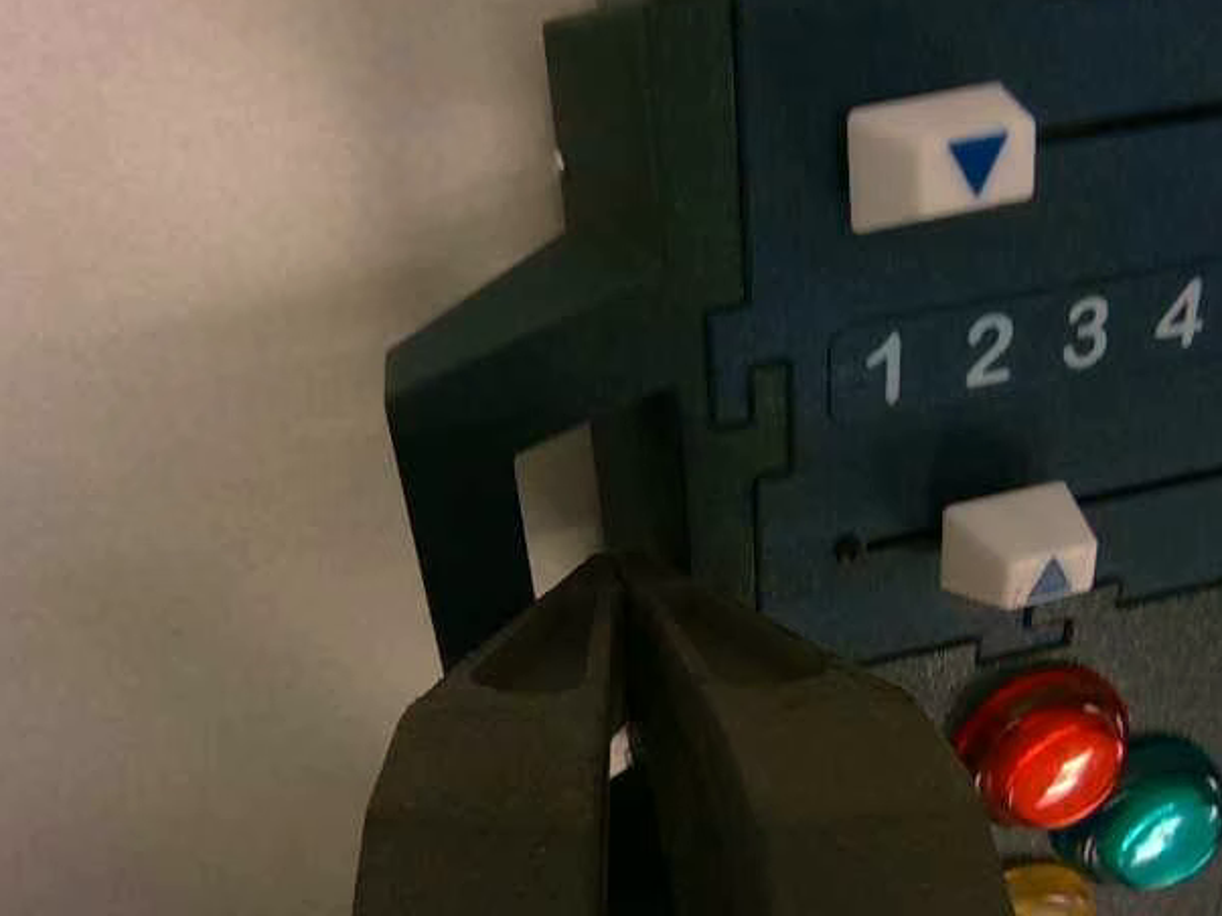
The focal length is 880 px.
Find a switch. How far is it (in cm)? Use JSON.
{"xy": [1018, 536], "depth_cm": 12.0}
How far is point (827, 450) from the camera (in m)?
0.117
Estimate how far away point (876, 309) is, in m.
0.108
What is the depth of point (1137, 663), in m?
0.151
